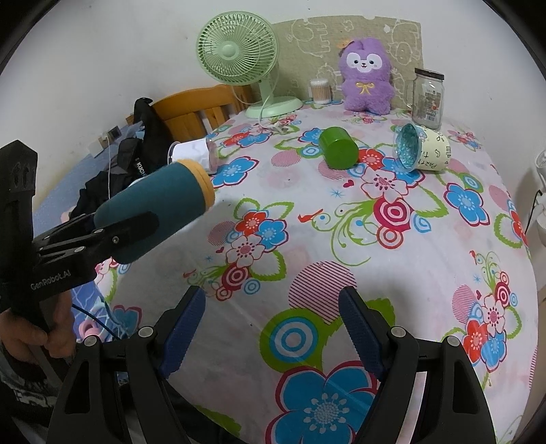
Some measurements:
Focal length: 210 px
**Is it the case that the floral tablecloth at (307, 239) lies farther from the camera than the green cup at (339, 147)?
A: No
B: Yes**
A: No

**From this vantage point, how far off is the surface at (106, 198)?
A: 32 inches
B: 102 inches
C: 57 inches
D: 18 inches**
A: 32 inches

**How far does the surface at (414, 213) lie from the point of view of this shot?
A: 8 inches
B: 5 inches**
A: 8 inches

**I want to know how far the surface at (192, 275) is from the camera.
A: 15 inches
B: 8 inches**
B: 8 inches

**What's the depth of the surface at (201, 180) in this frame?
A: 4 inches
B: 6 inches
C: 3 inches
D: 2 inches**
B: 6 inches

**What's the distance from my viewpoint to the surface at (148, 205)?
A: 5 inches
B: 10 inches**
A: 5 inches

